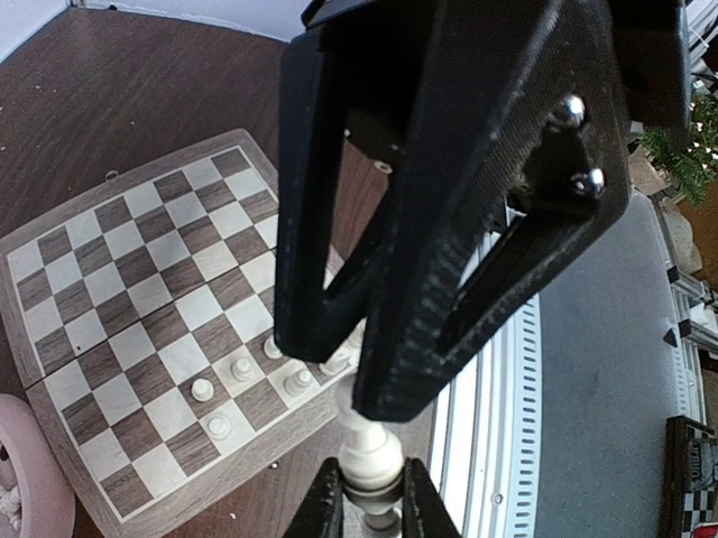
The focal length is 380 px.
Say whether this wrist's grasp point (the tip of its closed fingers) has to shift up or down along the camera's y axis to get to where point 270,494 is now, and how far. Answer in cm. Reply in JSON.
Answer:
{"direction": "down", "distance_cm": 11.3}

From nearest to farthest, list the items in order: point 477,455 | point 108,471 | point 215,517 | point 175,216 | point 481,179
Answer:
point 481,179, point 108,471, point 215,517, point 175,216, point 477,455

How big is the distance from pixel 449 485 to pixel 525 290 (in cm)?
29.1

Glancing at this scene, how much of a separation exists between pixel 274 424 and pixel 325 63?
0.804 feet

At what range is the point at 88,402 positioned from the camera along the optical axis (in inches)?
8.39

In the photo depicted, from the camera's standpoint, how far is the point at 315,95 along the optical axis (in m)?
0.077

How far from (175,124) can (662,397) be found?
756 mm

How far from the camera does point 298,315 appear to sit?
0.087 metres

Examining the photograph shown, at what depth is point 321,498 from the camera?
72 millimetres

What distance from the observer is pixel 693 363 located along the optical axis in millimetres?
505

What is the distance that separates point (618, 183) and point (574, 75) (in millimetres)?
36

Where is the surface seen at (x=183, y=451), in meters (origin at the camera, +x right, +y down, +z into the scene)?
(-0.131, 0.121, 0.226)

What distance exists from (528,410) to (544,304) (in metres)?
0.135

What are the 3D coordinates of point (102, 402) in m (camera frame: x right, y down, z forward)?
(-0.193, 0.089, 0.217)

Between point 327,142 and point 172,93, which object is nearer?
point 327,142

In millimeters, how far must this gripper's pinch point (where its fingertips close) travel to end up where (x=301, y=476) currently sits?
209

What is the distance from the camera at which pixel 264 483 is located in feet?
0.839

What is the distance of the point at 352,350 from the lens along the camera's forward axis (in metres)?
0.302

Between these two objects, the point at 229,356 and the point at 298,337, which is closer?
the point at 298,337

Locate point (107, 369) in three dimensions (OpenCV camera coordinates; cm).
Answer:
(-19.4, 6.6, 22.8)

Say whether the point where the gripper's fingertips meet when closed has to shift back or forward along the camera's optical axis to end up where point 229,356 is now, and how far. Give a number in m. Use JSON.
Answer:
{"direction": "forward", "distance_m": 0.173}

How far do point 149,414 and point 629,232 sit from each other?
748mm

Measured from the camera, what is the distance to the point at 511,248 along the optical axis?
8.0cm

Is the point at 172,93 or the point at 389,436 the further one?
the point at 172,93

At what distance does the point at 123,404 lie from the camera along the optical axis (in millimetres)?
223

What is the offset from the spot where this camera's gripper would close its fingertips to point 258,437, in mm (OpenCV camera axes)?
(-81, 61, 156)

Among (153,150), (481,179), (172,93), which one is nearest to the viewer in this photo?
(481,179)
